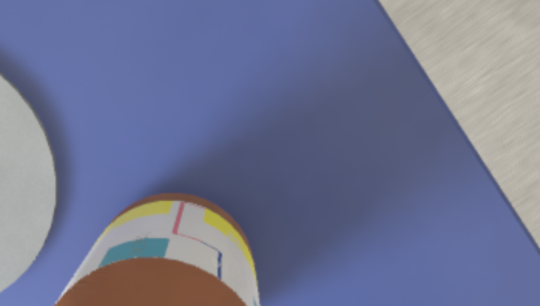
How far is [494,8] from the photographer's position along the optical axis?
101.9cm

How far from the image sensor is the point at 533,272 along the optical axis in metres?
0.283

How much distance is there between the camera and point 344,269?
0.915 ft

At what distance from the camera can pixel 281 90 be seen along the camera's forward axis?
0.881 ft

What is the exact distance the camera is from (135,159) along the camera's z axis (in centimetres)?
26.9

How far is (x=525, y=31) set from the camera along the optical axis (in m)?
1.025
